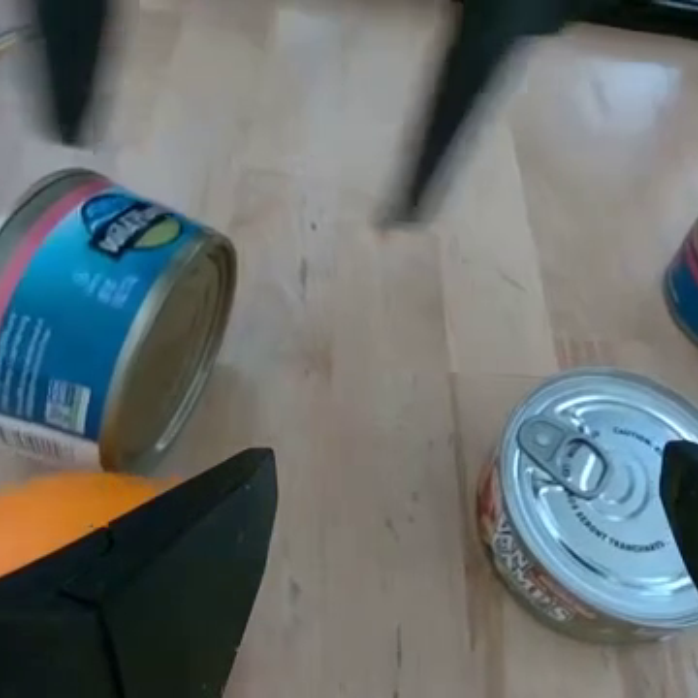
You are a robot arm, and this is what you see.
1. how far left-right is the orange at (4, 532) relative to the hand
Left 9.3 cm
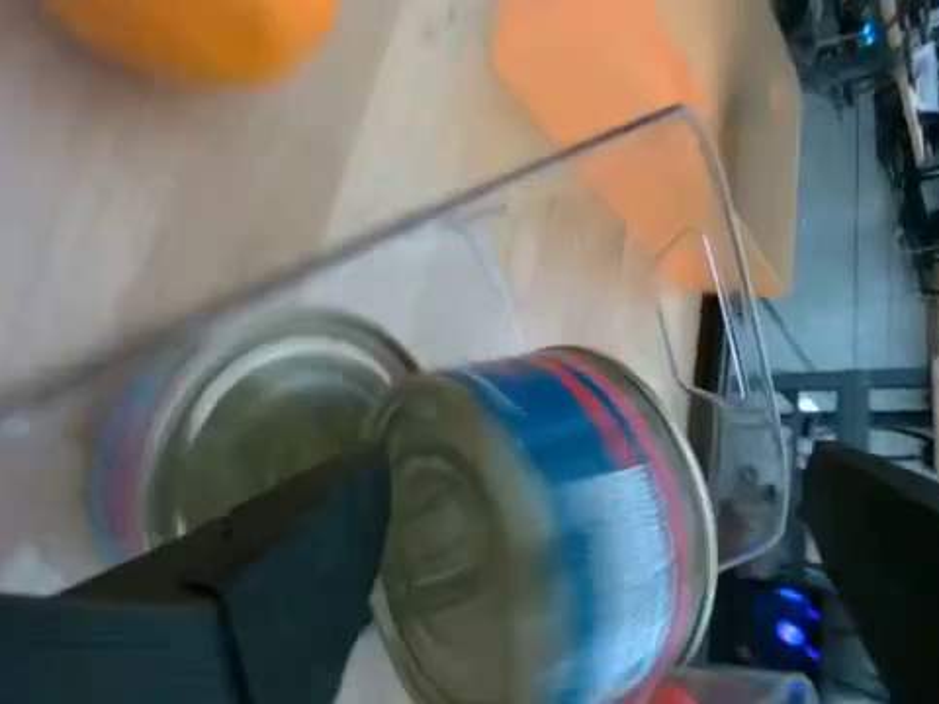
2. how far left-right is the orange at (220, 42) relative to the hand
Left 8.2 cm
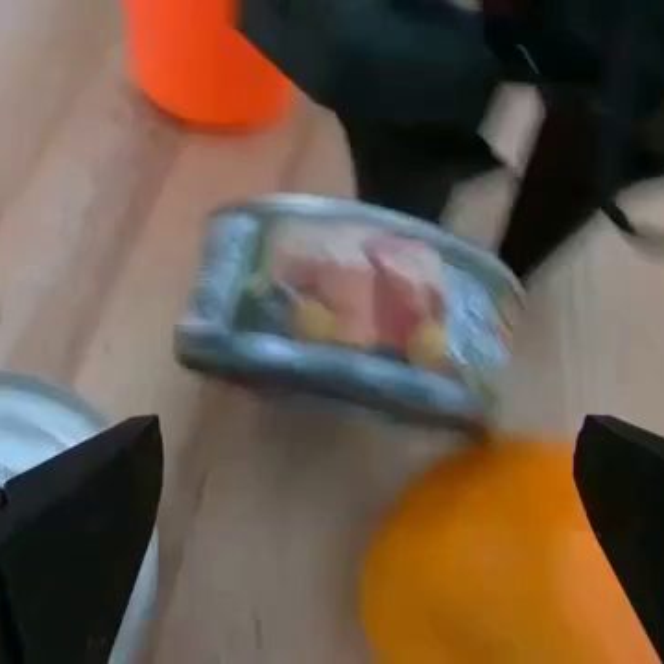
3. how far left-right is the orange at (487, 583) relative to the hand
Right 2.9 cm
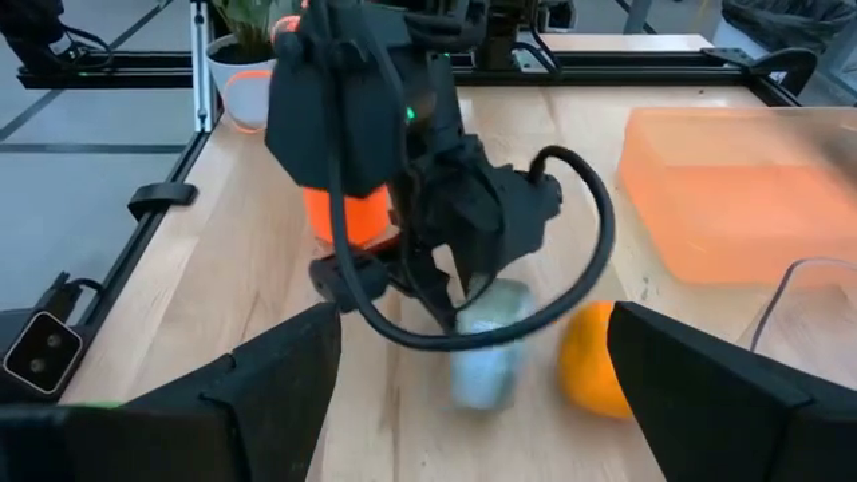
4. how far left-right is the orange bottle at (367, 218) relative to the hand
Left 6.7 cm
